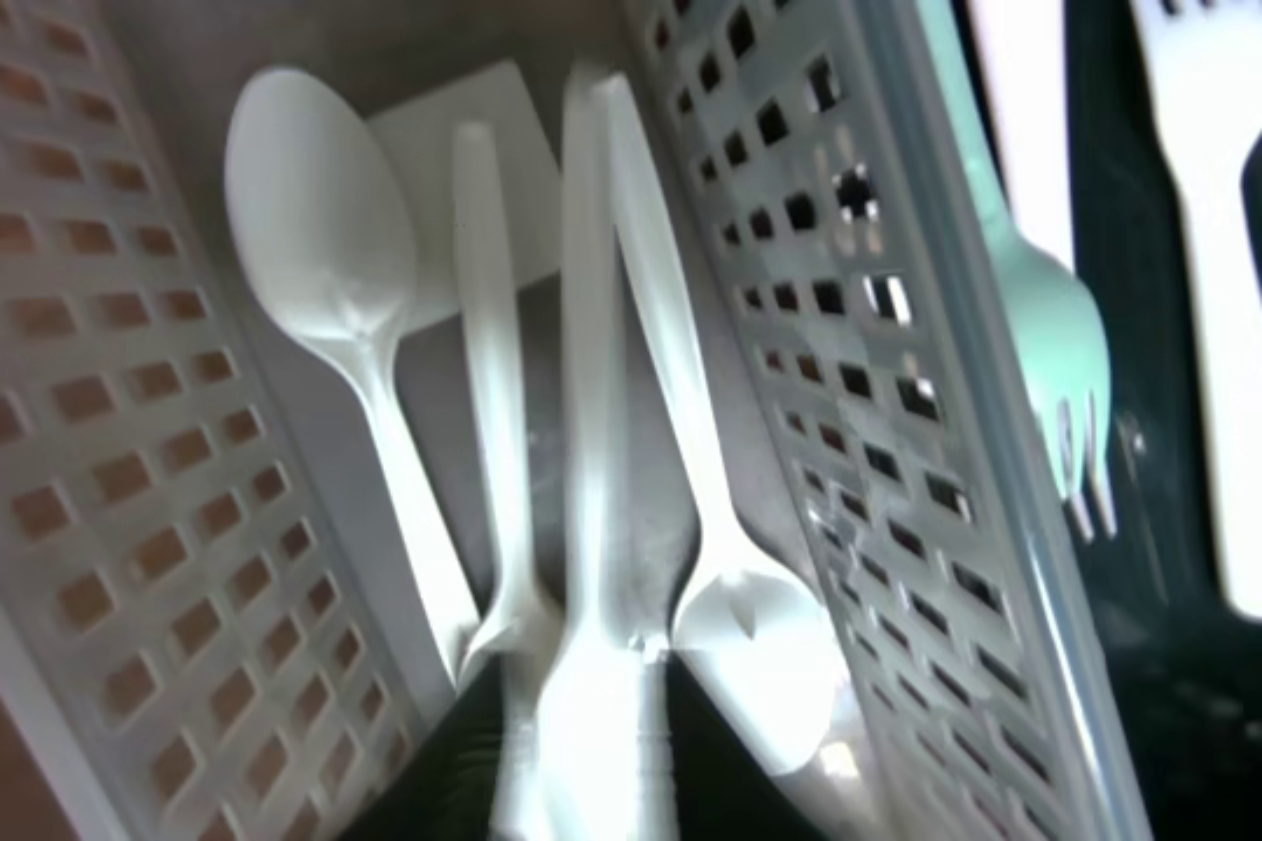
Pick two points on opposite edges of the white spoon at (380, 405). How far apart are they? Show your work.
Physical size: about 13.4 cm
Edges: (269, 72), (462, 650)
Apparent size = sqrt((462 - 269)^2 + (650 - 72)^2) = 609 px
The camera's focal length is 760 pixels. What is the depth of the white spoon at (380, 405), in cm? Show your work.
Distance from the camera = focal length * physical size / apparent size = 760 * 13.4 / 609 = 16.7 cm
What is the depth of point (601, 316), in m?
0.167
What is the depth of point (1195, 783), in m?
0.189
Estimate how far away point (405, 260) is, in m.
0.168
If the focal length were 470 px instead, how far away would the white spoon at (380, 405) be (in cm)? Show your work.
Distance from the camera = focal length * physical size / apparent size = 470 * 13.4 / 609 = 10.3 cm
